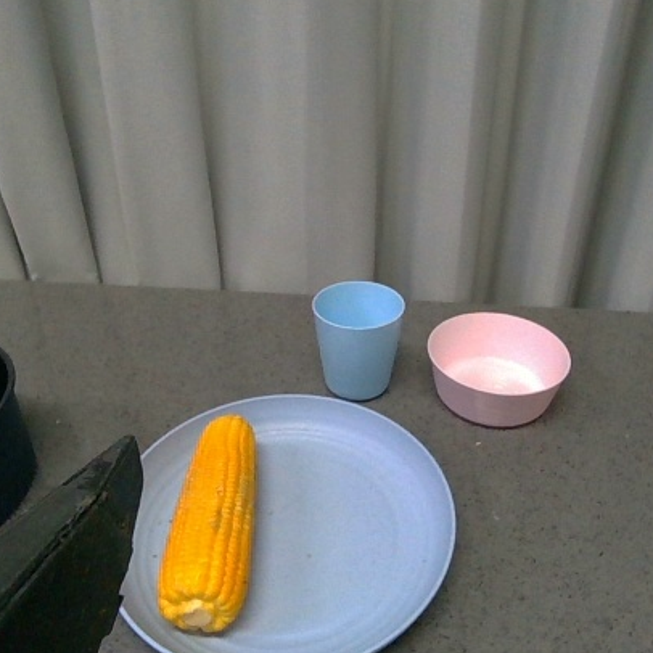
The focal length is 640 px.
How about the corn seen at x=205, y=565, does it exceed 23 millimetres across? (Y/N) Y
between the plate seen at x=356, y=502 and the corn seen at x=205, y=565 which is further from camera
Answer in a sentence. The plate is further.
